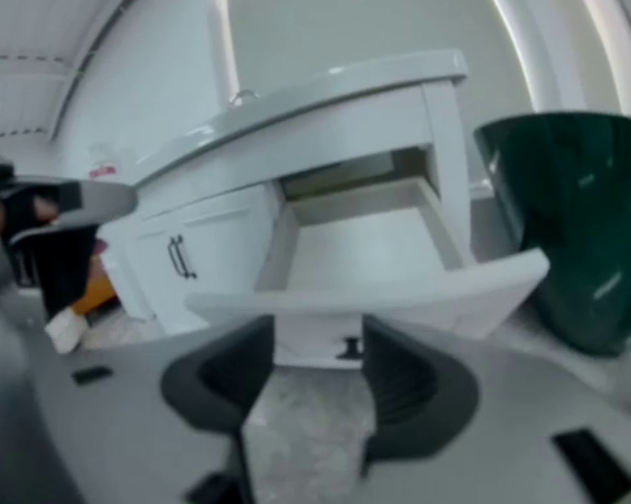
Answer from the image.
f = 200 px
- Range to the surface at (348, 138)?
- 0.269 meters
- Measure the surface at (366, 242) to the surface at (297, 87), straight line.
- 0.276 meters
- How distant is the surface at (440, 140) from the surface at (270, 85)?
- 0.965 meters
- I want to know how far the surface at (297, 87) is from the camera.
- 0.240 meters
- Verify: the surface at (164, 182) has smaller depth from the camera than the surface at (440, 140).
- nope
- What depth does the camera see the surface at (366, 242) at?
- 0.319 meters
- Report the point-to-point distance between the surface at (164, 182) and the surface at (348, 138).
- 0.444 meters
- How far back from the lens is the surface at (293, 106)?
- 0.254 meters
